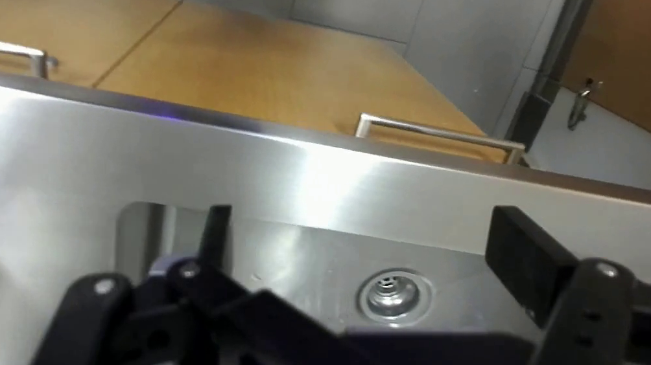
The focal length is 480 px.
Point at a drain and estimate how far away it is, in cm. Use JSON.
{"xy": [393, 294], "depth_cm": 77.8}
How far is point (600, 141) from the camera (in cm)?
100.2
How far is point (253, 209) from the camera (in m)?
0.389
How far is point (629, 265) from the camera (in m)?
0.428
